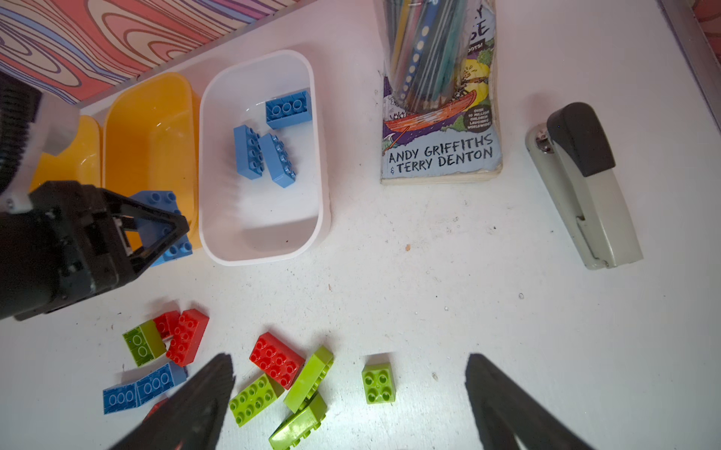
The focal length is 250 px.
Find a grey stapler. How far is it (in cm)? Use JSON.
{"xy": [569, 149], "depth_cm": 23.3}
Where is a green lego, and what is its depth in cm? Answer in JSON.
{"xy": [316, 368], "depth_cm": 28.6}
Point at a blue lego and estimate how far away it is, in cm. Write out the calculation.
Pixel: (289, 110)
Edges: (285, 96), (292, 124)
Size in the image = √((292 − 285)² + (124 − 96)²) = 29 px
Physical size ≈ 4.2 cm
Depth = focal length × physical size ÷ size in the image = 250 × 4.2 ÷ 29 = 36.2 cm
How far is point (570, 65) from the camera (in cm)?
28.7
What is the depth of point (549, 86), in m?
0.290
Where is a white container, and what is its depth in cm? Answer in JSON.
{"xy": [264, 222], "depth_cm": 36.1}
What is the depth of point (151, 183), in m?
0.424
